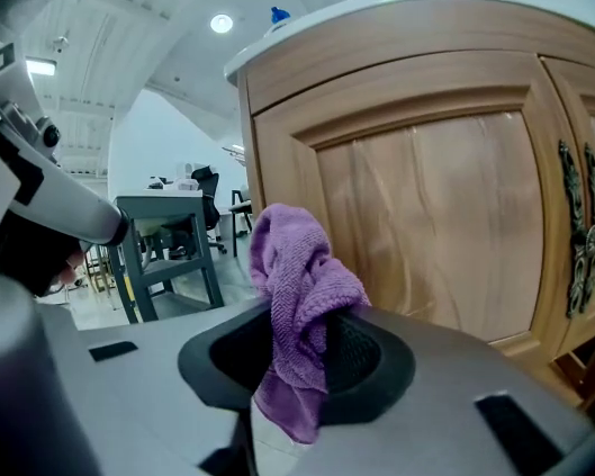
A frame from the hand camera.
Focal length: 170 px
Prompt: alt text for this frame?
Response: Wrist-camera view of a gripper with a purple cloth in front of a wooden cabinet in a bright workspace.

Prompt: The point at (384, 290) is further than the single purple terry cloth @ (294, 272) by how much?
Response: 35 millimeters

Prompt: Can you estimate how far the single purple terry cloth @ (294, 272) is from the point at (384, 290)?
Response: 79 millimeters

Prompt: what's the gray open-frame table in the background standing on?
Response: It's standing on the light-colored floor.

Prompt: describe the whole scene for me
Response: A gripper in the foreground has a purple cloth at its jaws, right in front of a wooden cabinet with ornate dark handles. Behind it is a bright white room with a gray table, a black office chair and ceiling lights. Part of a white and black device shows at the left edge.

